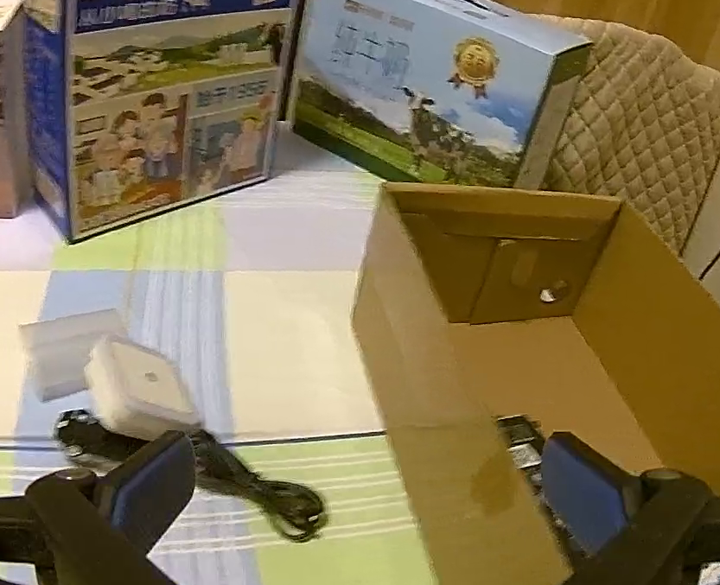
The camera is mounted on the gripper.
closer: point <250, 181> or the white square charger at <146, 391> - the white square charger at <146, 391>
the white packet at <64, 354> camera range - 40 cm
the open cardboard box at <691, 324> camera depth - 42 cm
